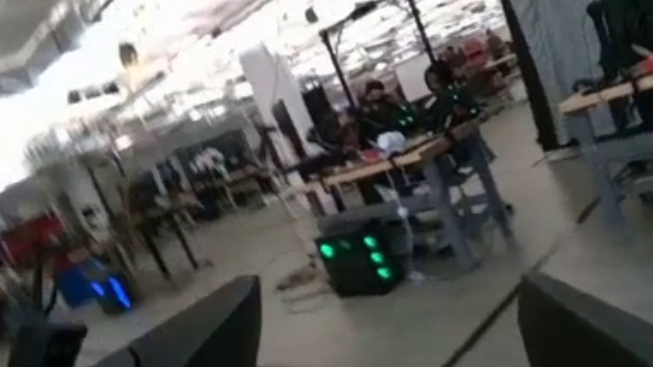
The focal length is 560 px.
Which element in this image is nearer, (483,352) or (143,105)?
(483,352)

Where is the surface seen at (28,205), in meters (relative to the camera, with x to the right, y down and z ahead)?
(-2.704, 0.207, 5.145)

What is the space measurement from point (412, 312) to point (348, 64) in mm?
2474

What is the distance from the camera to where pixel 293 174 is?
4.394 metres

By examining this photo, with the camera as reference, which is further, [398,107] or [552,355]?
[398,107]

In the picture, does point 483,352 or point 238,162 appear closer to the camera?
point 483,352

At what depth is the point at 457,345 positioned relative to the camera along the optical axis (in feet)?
8.689

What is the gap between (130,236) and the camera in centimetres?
560.7

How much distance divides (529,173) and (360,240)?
227.7 centimetres

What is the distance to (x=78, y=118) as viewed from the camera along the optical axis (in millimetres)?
5337

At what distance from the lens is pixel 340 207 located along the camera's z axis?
424.4 centimetres

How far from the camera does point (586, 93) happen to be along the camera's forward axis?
283.3cm

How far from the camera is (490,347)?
2.511 metres

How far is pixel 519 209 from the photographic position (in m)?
4.303

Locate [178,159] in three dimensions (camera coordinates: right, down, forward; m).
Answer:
(-1.477, -0.238, 5.668)

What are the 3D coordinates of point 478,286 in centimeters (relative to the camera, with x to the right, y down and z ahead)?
(89.1, 60.6, 323.0)

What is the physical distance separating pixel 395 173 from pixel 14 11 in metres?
3.216

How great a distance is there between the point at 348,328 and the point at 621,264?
157.7cm

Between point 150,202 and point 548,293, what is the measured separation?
229.58 inches

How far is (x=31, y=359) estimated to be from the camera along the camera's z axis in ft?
1.576

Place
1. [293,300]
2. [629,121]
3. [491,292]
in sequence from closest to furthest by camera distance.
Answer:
1. [629,121]
2. [491,292]
3. [293,300]

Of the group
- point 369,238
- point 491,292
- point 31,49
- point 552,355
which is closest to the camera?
point 552,355

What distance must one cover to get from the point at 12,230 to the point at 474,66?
4591 mm
